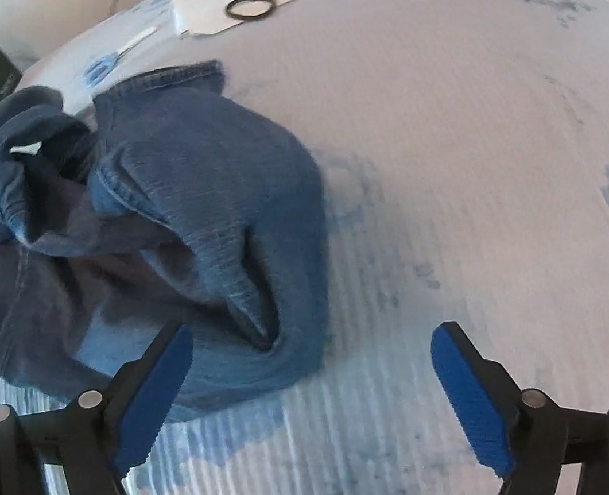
The depth of the surface at (x=83, y=66) is 45 centimetres.
The surface at (x=83, y=66) and the surface at (x=208, y=39) sit about 26 centimetres from each other.
The camera's distance to the surface at (x=408, y=388) comes out to 20 centimetres.
The distance separating the surface at (x=408, y=388) and the surface at (x=501, y=419) is roughly 14 centimetres.
Looking through the camera, the surface at (x=504, y=277) is about 21 centimetres away.
The camera is separated from the surface at (x=198, y=461) by 21 centimetres.
Along the camera's viewing axis, the surface at (x=177, y=28) is 41 centimetres out.
Between the surface at (x=208, y=39) and the surface at (x=501, y=419), the one lying at greater depth is the surface at (x=208, y=39).
